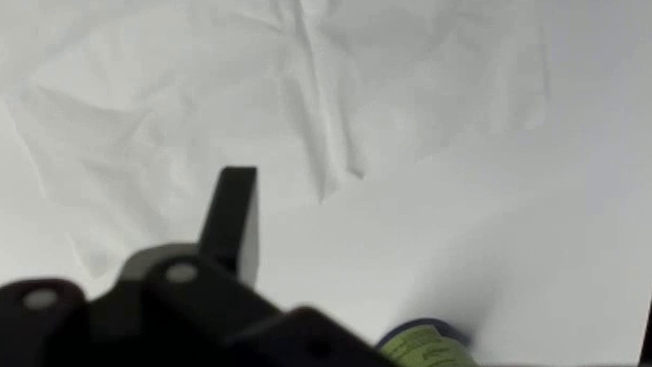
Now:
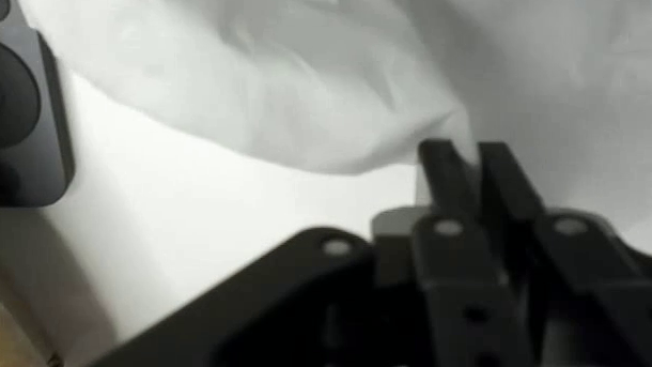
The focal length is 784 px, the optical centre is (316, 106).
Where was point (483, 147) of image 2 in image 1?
moved
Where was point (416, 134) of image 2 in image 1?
moved
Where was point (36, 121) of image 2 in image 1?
out of view
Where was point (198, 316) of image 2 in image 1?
on the gripper
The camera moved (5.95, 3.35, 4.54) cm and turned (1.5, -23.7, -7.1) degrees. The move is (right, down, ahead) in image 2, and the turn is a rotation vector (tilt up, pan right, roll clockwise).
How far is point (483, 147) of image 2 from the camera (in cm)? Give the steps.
Match in image 1: it moved, so can't triangulate
Depth ≈ 16.4 cm
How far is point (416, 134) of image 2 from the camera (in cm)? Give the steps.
Match in image 1: it moved, so can't triangulate
Depth ≈ 16.8 cm
